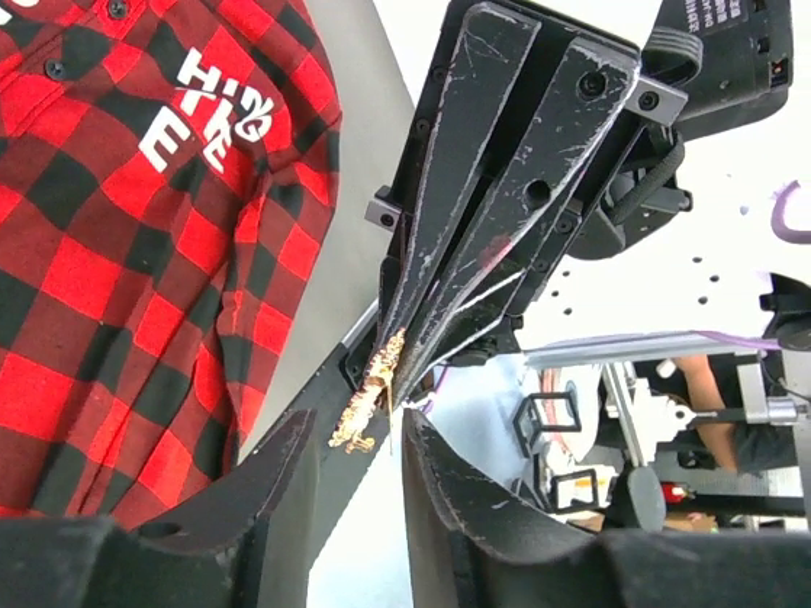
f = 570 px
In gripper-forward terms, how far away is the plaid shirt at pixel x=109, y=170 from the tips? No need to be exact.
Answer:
23 cm
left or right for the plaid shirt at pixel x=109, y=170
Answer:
left
